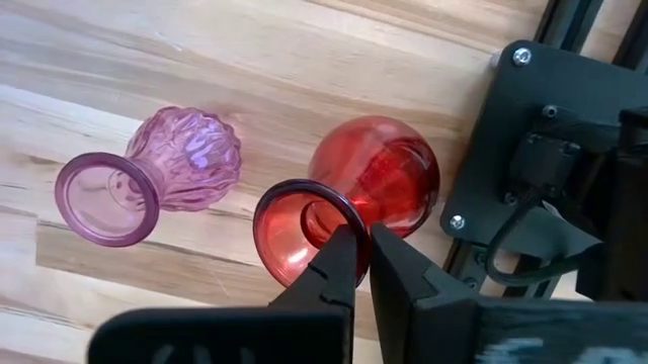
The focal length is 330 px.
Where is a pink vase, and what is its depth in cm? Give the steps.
Pixel: (176, 173)
Opposite edges: (67, 223), (233, 131)
Apparent span = √((233 − 67)² + (223 − 131)²) = 190 px
True span ≈ 9.3 cm
Depth = focal length × true span ÷ apparent span = 330 × 9.3 ÷ 190 = 16.2 cm
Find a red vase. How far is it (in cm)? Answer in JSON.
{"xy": [372, 185], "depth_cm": 13.3}
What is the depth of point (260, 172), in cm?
23.4
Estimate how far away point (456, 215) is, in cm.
21.4
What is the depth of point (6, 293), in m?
0.261
